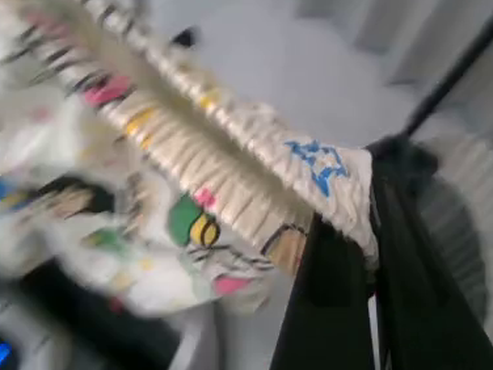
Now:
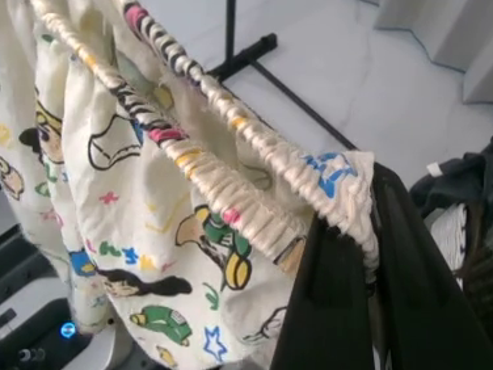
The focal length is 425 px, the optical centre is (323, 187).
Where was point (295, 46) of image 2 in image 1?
[218, 38]
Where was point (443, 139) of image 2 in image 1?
[372, 119]
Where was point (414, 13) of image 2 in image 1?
[331, 0]
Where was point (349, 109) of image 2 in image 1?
[276, 100]
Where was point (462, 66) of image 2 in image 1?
[381, 50]
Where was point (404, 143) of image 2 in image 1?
[333, 129]
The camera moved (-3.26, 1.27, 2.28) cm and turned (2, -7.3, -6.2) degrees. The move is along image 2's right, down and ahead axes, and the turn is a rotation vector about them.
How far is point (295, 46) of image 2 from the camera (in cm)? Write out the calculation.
In image 1: (218, 38)
Lens distortion: small
Without the rotation = (218, 38) rotated by (-2, 7.3, 6.2) degrees = (290, 50)
Shift in x = 290 - 295 = -5 px, too small to triangulate
Depth ≈ 139.4 cm
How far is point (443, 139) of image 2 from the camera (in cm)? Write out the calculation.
In image 1: (372, 119)
Lens distortion: small
Without the rotation = (372, 119) rotated by (-2, 7.3, 6.2) degrees = (434, 141)
Shift in x = 434 - 443 = -9 px, too small to triangulate
Depth ≈ 136.3 cm
